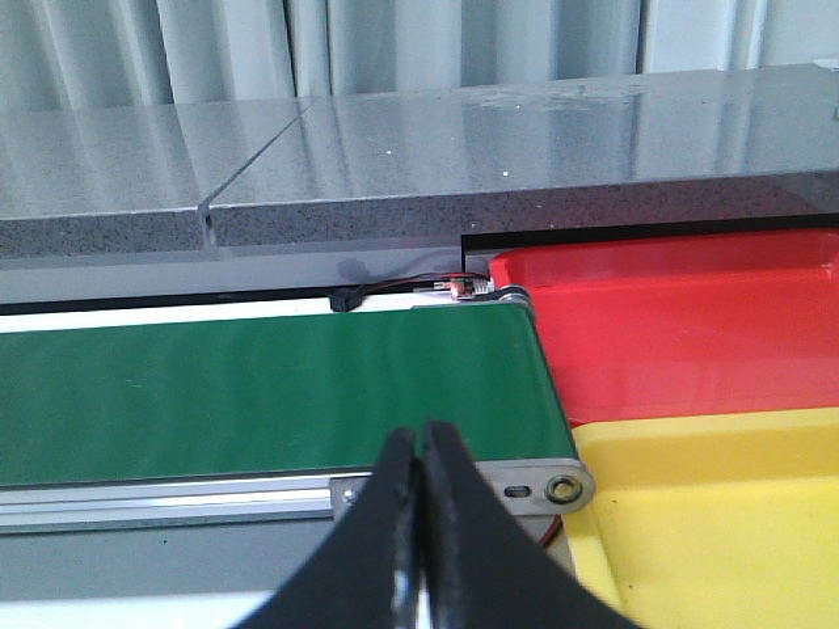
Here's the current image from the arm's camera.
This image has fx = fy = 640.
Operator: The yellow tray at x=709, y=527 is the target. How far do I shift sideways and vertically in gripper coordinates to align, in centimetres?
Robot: right: 14.2; down: 14.4
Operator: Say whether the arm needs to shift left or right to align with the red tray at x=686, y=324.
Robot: right
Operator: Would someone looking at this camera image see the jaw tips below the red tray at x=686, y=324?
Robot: yes
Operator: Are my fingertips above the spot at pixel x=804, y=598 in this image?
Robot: yes
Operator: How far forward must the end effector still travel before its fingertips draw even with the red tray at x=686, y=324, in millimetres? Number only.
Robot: 360
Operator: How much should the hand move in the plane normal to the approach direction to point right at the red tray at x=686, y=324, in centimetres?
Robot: right: 20.8; down: 12.2
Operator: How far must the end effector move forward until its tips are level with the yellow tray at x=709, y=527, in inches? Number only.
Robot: 6.2
